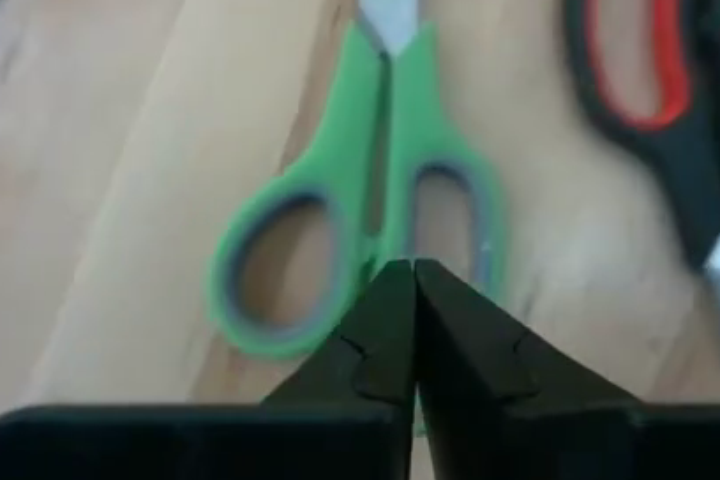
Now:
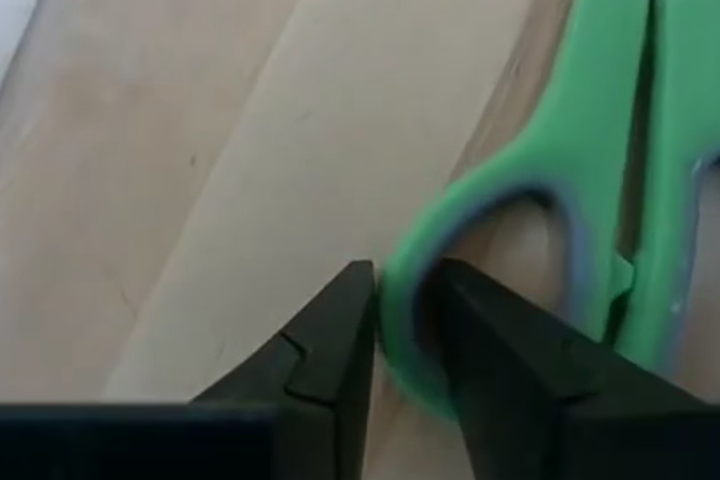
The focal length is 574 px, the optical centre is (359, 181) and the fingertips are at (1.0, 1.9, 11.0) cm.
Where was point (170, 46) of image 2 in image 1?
[52, 139]
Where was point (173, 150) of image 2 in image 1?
[63, 212]
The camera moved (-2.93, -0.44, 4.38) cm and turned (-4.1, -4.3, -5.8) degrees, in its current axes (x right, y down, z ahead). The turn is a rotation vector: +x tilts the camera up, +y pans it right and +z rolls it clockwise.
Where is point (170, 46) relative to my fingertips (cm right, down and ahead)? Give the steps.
In image 1: (52, 139)
Lens distortion: small
Corrected for the turn = (52, 139) rotated by (4.1, 4.3, 5.8) degrees = (110, 72)
Shift in x = 110 − 170 = -60 px
Pixels from centre = 110 − 359 = -249 px
Depth = (focal length × move right − pixels from centre × move ahead) / shift = (574 × (-2.93) − (-249) × 4.38) / (-60) = (-1681.82 − (-1090.62)) / (-60) = -591.2 / (-60) = 9.9 cm
Right of the camera = (x − centre x) × depth / focal length = (170 − 359) × 9.9 / 574 = -3.3 cm
Down from the camera = (y − centre y) × depth / focal length = (46 − 181) × 9.9 / 574 = -2.3 cm
Offset = (right, down, depth) − fingertips = (-3.3, -2.3, 9.9) − (1.0, 1.9, 11.0) = (-4.3, -4.2, -1.1) cm
Between the fingers? no
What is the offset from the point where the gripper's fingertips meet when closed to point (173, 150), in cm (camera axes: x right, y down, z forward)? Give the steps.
In image 1: (63, 212)
Lens distortion: small
Corrected for the turn = (63, 212) rotated by (4.1, 4.3, 5.8) degrees = (116, 144)
Shift in x = 116 − 173 = -57 px
Pixels from centre = 116 − 359 = -243 px
Depth = (focal length × move right − pixels from centre × move ahead) / shift = (574 × (-2.93) − (-243) × 4.38) / (-57) = (-1681.82 − (-1064.34)) / (-57) = -617.48 / (-57) = 10.8 cm
Right of the camera = (x − centre x) × depth / focal length = (173 − 359) × 10.8 / 574 = -3.5 cm
Down from the camera = (y − centre y) × depth / focal length = (150 − 181) × 10.8 / 574 = -0.6 cm
Offset = (right, down, depth) − fingertips = (-3.5, -0.6, 10.8) − (1.0, 1.9, 11.0) = (-4.5, -2.5, -0.2) cm
Between the fingers? no
